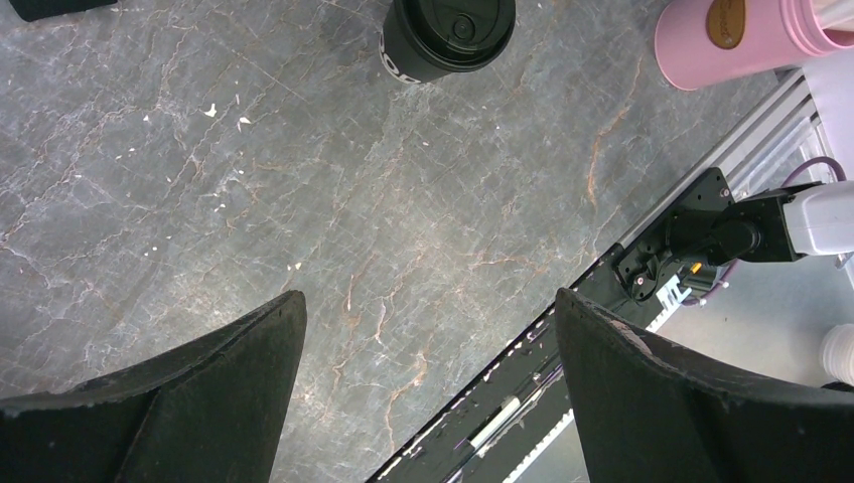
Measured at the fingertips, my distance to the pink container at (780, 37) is 44.8 cm.
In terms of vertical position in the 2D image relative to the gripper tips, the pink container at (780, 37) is further up.
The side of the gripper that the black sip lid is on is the right.
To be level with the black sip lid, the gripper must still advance 21.5 cm.
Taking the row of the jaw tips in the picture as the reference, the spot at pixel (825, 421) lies below it.
